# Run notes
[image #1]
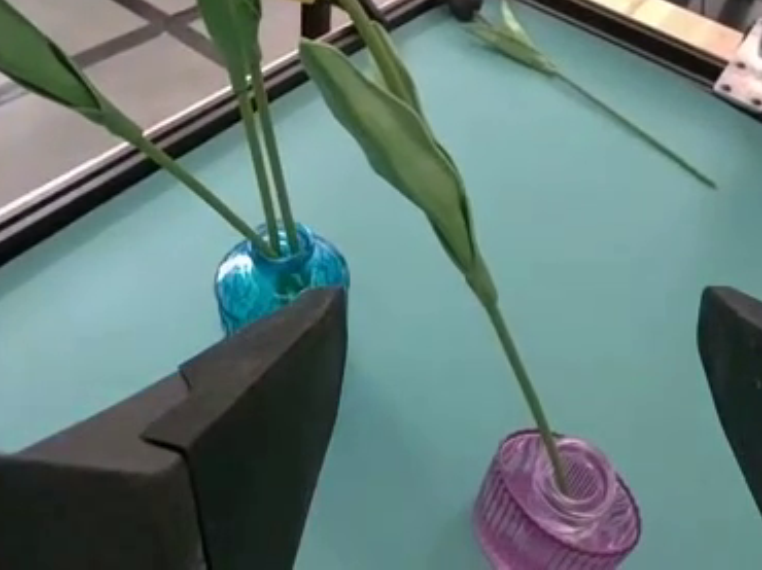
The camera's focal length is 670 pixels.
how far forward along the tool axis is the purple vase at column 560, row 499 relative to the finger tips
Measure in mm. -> 121
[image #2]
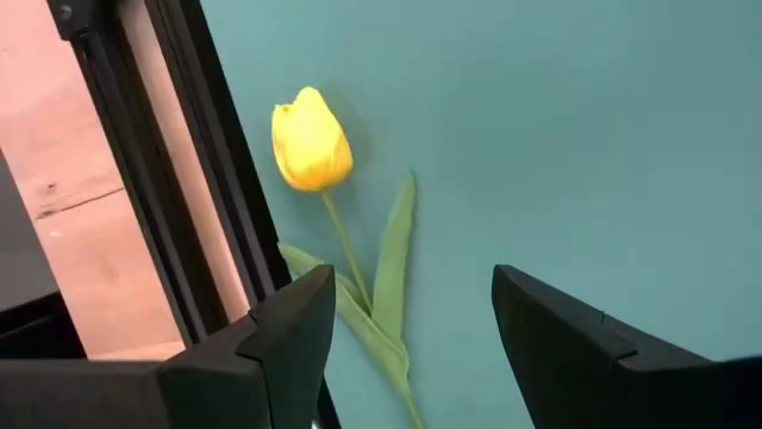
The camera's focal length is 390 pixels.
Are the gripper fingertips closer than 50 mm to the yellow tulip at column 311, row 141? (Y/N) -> N
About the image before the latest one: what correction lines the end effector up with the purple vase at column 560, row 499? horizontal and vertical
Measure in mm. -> right: 27, down: 153
